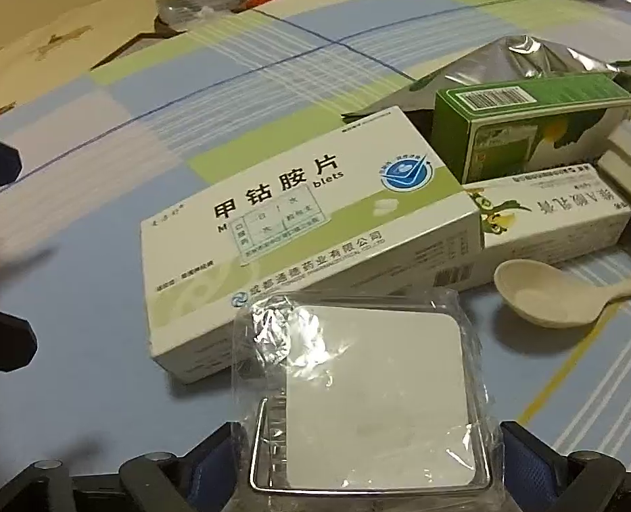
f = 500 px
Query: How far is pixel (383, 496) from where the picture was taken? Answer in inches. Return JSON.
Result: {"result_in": 4.4}
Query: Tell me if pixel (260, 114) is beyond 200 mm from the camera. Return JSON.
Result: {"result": true}
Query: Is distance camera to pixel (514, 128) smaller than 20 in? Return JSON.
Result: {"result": true}
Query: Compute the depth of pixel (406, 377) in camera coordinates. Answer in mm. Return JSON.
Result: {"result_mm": 128}
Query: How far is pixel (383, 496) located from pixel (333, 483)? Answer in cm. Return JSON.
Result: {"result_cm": 1.3}
